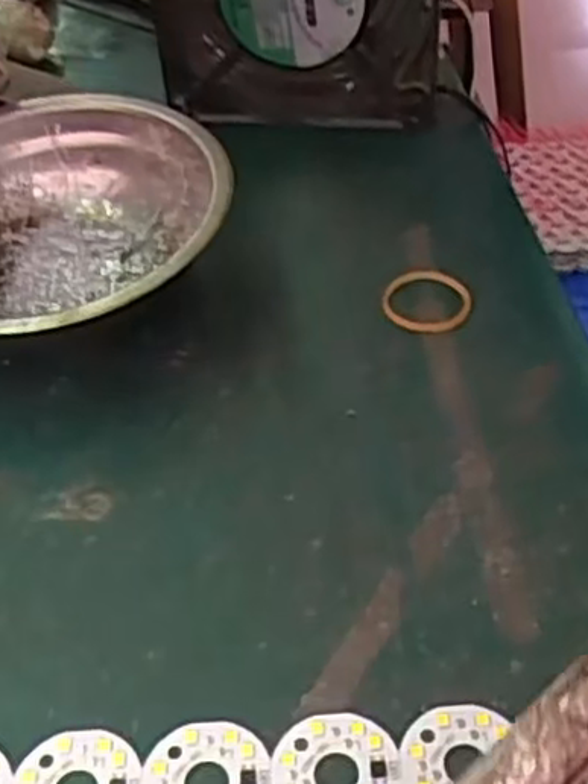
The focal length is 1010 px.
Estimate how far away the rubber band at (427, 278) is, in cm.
36.4
